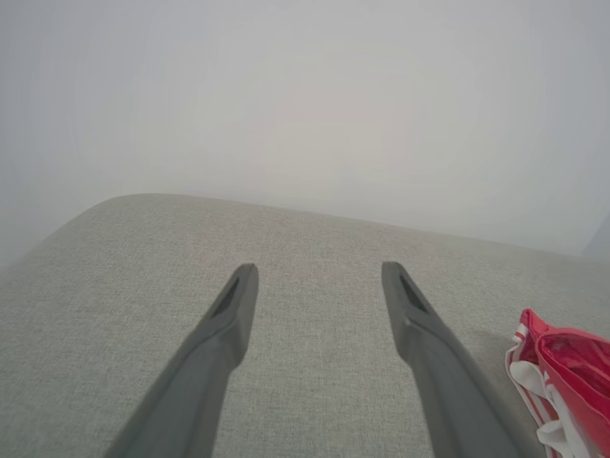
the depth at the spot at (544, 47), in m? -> 0.488 m
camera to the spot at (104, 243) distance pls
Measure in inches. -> 13.7 in
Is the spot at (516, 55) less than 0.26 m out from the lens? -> no
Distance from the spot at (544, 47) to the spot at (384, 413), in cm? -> 62.8 cm
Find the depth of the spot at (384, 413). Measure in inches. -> 8.6 in
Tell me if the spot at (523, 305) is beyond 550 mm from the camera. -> no
